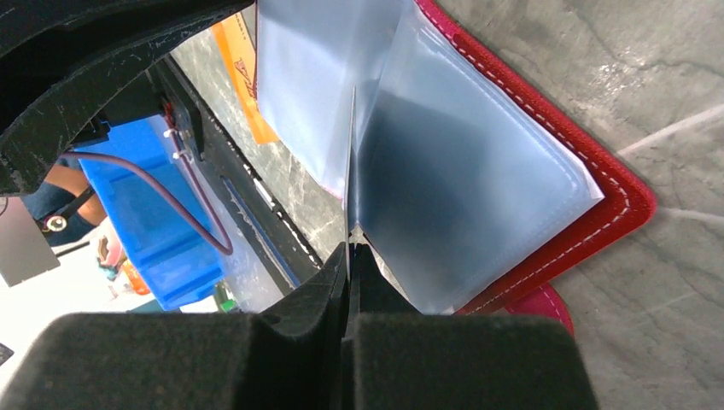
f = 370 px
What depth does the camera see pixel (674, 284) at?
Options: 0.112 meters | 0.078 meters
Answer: 0.078 meters
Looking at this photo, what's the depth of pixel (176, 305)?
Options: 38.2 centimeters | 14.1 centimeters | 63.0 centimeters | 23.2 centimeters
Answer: 63.0 centimeters
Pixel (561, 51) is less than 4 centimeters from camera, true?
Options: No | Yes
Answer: No
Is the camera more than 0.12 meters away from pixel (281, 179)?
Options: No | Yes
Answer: Yes
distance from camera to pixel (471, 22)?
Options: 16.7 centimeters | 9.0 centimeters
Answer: 9.0 centimeters
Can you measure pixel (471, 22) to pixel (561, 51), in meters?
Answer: 0.024 meters
